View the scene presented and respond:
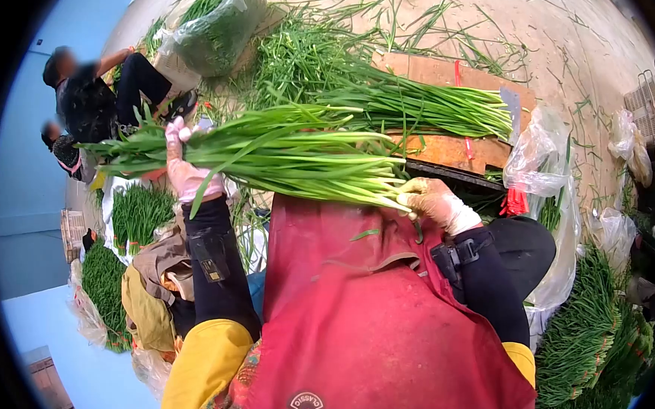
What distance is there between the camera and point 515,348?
0.545 ft

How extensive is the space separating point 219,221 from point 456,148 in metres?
0.526

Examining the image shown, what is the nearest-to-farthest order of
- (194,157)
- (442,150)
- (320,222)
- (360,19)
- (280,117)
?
1. (194,157)
2. (280,117)
3. (320,222)
4. (442,150)
5. (360,19)

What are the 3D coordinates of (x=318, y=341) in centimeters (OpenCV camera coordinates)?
(-1.0, 13.0, 19.0)

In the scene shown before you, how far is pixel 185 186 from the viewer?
0.863ft

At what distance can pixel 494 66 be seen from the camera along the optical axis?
65.5 cm

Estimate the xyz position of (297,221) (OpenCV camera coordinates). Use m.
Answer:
(-0.052, 0.031, 0.405)

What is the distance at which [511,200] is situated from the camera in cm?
43.9

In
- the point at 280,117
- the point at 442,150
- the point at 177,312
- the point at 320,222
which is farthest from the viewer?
the point at 177,312

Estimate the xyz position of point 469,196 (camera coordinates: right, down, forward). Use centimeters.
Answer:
(44.4, -2.8, 62.3)

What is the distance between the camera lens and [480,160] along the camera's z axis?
47.0 cm

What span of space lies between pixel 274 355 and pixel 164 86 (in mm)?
1374

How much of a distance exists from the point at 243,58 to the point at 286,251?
112.3cm

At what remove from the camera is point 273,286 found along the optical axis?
1.283 feet

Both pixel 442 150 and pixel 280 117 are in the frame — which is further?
pixel 442 150

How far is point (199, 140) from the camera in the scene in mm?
266

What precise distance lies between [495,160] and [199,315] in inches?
27.93

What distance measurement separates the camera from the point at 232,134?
300mm

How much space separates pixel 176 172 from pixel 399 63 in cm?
57.8

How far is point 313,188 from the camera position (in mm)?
336

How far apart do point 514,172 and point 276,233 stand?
21.31 inches

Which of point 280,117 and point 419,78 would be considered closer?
point 280,117

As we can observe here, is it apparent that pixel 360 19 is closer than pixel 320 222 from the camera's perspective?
No
